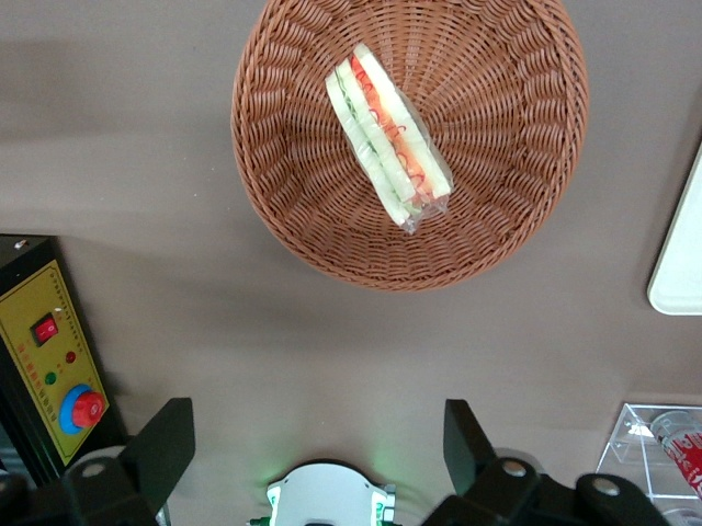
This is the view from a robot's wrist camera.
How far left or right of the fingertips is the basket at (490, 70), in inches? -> 5.2 in to the right
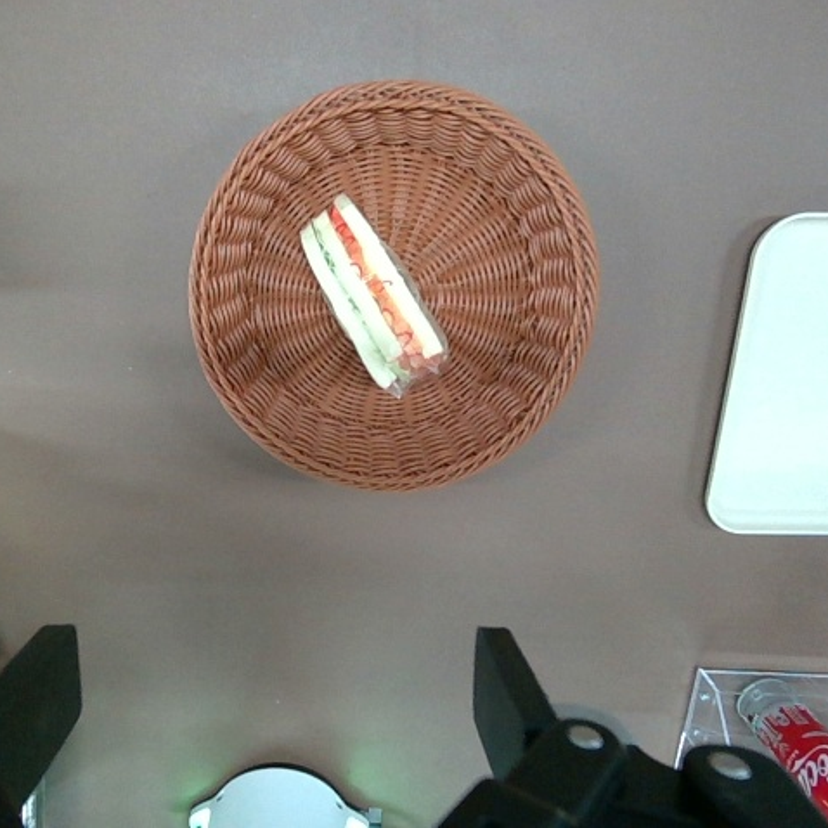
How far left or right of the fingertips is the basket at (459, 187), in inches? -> 4.3 in to the right
